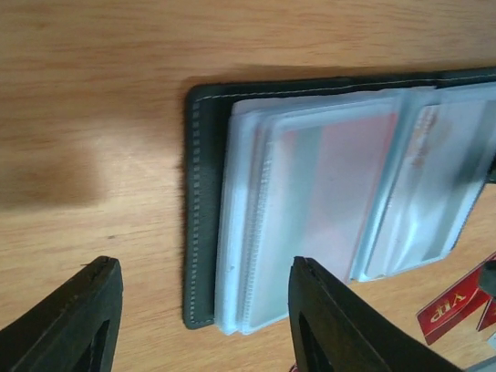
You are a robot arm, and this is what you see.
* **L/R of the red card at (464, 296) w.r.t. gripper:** Right.
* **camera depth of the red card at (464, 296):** 24.0 centimeters.
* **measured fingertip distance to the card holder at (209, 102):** 4.9 centimeters.
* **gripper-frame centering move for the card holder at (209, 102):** Right by 0.1 centimeters, up by 3.9 centimeters.
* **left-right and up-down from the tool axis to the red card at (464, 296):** Right by 17.5 centimeters, down by 12.2 centimeters.
